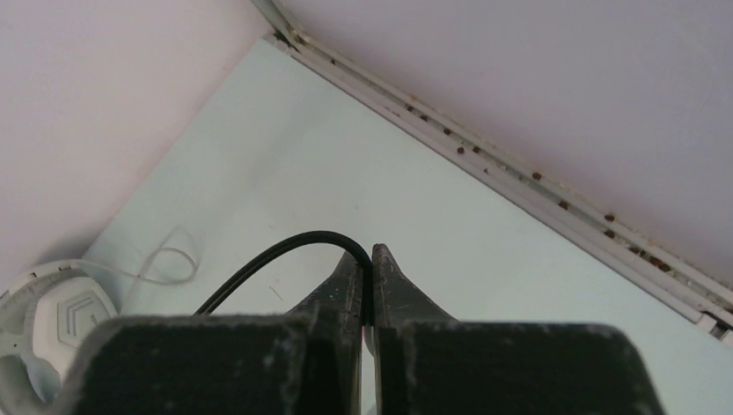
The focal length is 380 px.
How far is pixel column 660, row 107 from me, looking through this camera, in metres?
Roughly 0.22 metres.
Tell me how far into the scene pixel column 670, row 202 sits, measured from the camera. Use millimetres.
Around 290 millimetres.
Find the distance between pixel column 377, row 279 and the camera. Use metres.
Roughly 0.10 metres.
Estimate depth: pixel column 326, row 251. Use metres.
Around 0.44 metres.
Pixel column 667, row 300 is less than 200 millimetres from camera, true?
no
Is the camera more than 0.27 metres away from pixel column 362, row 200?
yes
